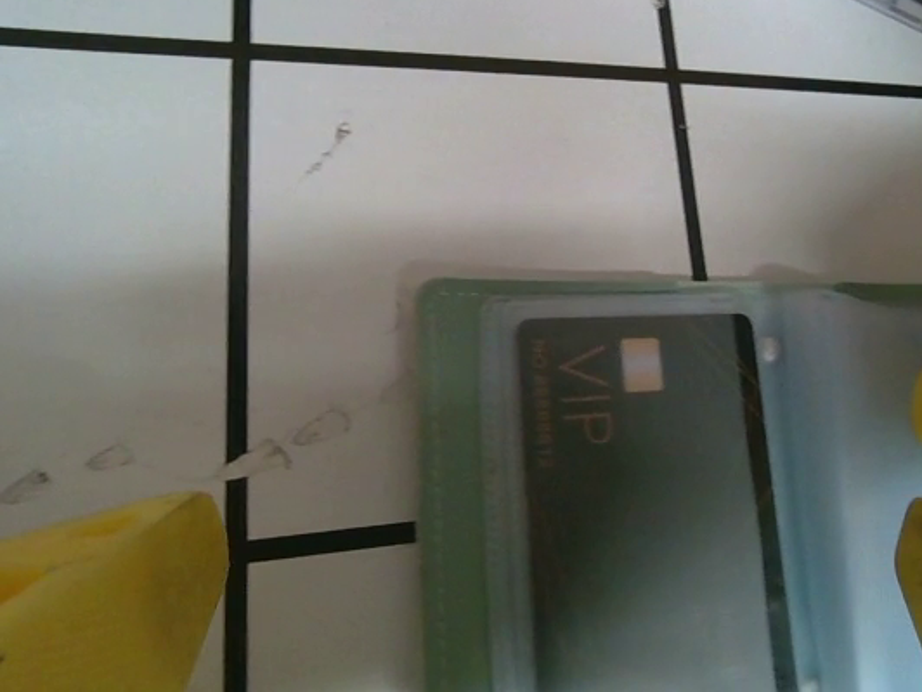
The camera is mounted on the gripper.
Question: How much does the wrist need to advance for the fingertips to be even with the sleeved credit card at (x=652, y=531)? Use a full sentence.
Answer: For the fingertips to be even with the sleeved credit card at (x=652, y=531), the arm must advance 3 cm.

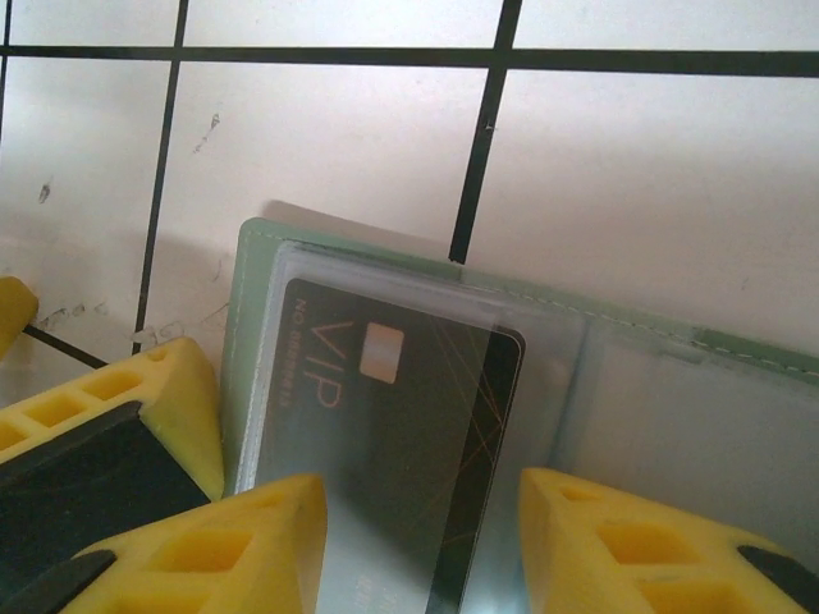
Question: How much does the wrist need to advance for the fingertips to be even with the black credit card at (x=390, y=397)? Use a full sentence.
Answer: For the fingertips to be even with the black credit card at (x=390, y=397), the arm must advance 2 cm.

